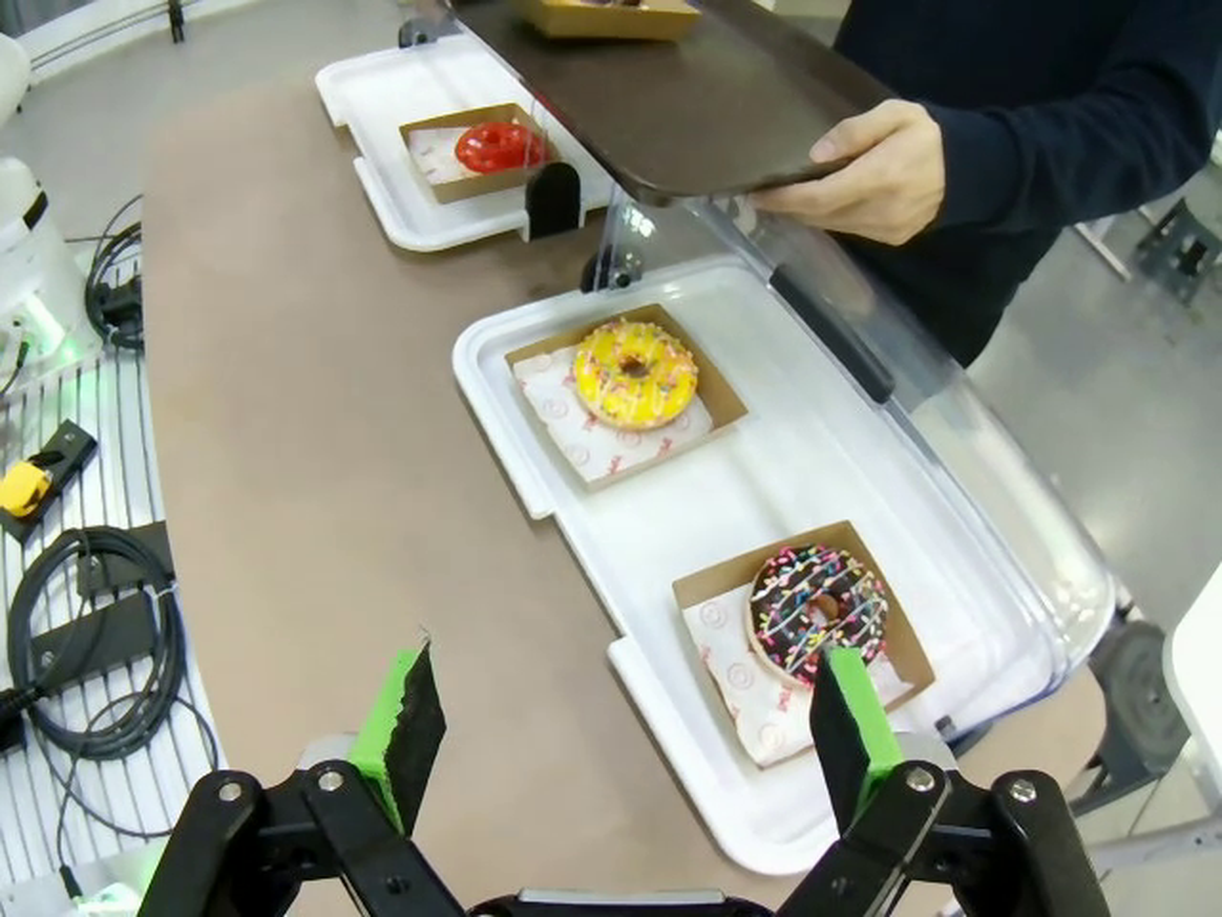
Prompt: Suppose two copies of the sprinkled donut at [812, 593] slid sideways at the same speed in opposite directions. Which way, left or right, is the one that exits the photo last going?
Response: Left.

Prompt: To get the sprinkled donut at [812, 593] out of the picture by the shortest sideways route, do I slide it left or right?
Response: Right.

